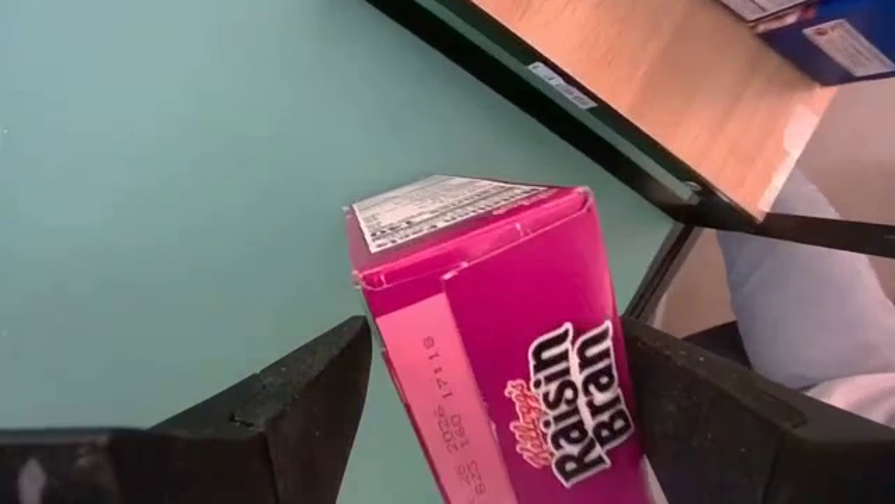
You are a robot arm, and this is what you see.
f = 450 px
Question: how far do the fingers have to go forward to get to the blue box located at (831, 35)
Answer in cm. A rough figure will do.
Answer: About 7 cm along the axis.

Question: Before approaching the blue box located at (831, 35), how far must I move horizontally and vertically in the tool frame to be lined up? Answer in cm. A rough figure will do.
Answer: The gripper should go 12 cm right and 7 cm up.

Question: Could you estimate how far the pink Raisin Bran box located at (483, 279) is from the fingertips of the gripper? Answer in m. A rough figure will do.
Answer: Looks like 0.04 m.

